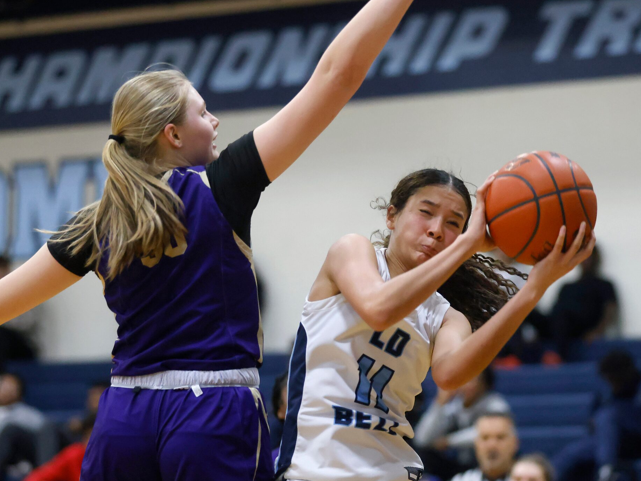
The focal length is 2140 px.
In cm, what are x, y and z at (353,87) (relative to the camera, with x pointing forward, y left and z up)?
(477, -7, 34)

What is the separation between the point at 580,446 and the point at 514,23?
25.0ft

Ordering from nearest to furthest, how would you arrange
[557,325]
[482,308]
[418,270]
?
1. [418,270]
2. [482,308]
3. [557,325]

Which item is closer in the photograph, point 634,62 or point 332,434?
point 332,434

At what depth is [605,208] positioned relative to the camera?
20.5m

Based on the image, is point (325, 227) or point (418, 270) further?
point (325, 227)

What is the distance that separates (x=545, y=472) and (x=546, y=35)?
1069cm

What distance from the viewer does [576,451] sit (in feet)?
47.7

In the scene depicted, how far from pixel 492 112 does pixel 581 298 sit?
9.23ft

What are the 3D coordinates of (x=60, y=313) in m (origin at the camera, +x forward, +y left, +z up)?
(24.07, 2.93, -0.82)

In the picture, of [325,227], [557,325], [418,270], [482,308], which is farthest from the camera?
[325,227]

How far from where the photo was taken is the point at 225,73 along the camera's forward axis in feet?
76.7

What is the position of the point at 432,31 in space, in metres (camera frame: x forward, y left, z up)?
(21.83, -1.15, 2.14)

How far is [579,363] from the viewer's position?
1844cm

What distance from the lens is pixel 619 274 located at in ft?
66.2

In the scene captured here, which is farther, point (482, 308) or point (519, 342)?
point (519, 342)

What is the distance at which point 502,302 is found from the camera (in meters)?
5.98

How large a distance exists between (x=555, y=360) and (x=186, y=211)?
1432 centimetres

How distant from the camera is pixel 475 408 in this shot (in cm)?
1502

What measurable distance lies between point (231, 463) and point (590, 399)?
40.2 ft

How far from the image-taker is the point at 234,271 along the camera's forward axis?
4.85 m

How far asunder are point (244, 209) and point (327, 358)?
74 cm

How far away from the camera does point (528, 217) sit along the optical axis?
490 cm
